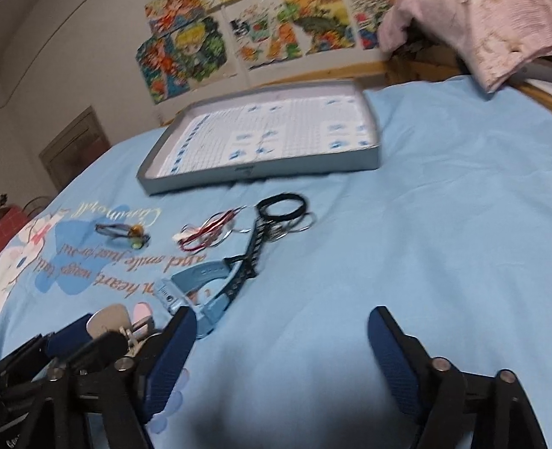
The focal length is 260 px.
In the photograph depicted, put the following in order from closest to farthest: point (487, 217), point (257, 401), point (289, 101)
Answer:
point (257, 401) < point (487, 217) < point (289, 101)

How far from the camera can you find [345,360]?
0.334ft

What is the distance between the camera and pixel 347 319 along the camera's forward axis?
118 millimetres

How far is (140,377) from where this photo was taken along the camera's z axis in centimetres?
6.2

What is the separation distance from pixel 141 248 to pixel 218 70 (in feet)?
3.80

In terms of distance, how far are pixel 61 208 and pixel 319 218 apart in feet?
1.68

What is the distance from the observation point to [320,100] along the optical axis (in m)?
0.44

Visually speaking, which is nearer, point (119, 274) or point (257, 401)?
point (257, 401)

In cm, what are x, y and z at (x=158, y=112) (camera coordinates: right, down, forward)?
(-65.9, -63.6, 128.1)

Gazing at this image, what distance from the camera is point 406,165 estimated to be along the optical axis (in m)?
0.24

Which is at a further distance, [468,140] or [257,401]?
[468,140]

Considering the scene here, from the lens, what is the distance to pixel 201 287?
0.620 ft

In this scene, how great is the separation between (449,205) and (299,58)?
116.2cm

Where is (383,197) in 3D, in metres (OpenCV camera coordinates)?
(0.090, -0.023, 0.209)

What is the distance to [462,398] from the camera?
46 millimetres

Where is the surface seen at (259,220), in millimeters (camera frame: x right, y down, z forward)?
(-15, -4, 247)

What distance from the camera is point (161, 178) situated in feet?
1.12

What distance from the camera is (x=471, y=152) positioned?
0.20m

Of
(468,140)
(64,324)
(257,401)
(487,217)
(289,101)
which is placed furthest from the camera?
(289,101)

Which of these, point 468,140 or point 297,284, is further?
point 468,140

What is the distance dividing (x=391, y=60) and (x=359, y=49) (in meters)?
0.15

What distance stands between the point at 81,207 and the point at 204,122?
0.28 metres

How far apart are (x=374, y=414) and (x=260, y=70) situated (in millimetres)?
1305
